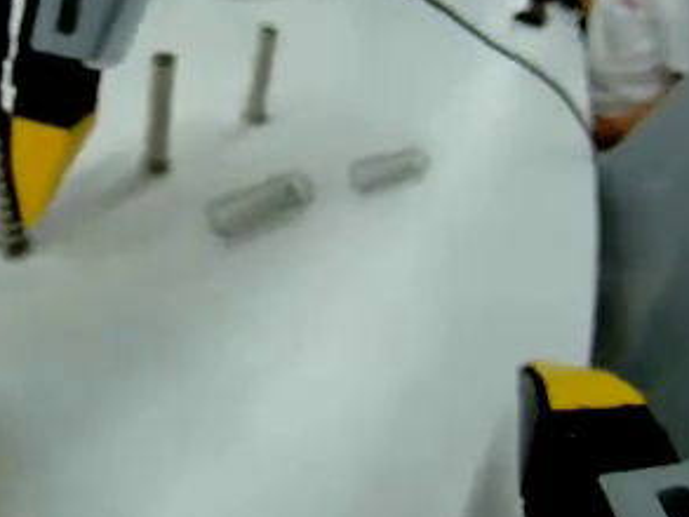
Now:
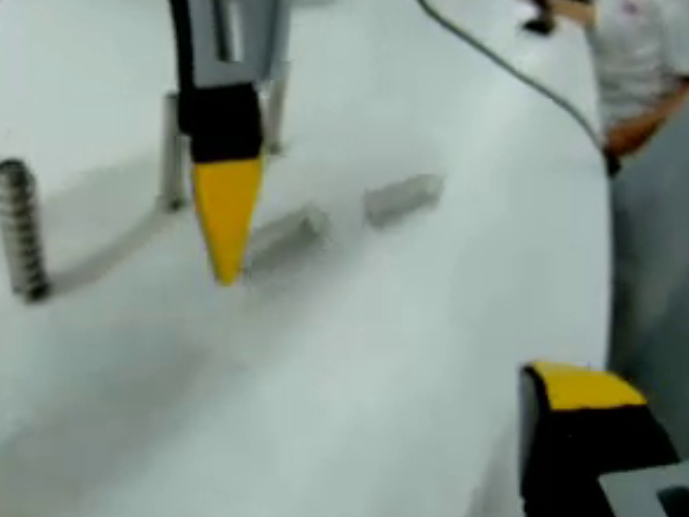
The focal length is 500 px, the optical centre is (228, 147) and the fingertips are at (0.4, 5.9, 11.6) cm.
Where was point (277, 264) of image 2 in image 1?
[261, 230]
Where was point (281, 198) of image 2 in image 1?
[265, 165]
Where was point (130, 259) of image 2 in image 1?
[112, 221]
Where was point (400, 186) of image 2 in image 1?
[387, 157]
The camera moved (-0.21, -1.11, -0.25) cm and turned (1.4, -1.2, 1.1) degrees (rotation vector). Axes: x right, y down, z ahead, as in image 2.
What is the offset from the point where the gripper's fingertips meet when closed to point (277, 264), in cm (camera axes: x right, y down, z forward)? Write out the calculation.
Match in image 1: (261, 230)
Lens distortion: too large to triangulate
Depth ≈ 21.4 cm
Right of the camera = (x - centre x) × depth / focal length = (277 - 228) × 21.4 / 500 = 2.1 cm
Down from the camera = (y - centre y) × depth / focal length = (264 - 147) × 21.4 / 500 = 5.0 cm
From the fingertips = (right, down, depth) - fingertips = (2.1, 5.0, 21.4) - (0.4, 5.9, 11.6) = (1.7, -0.9, 9.8) cm
If I closed now, would that point be between the fingertips? no
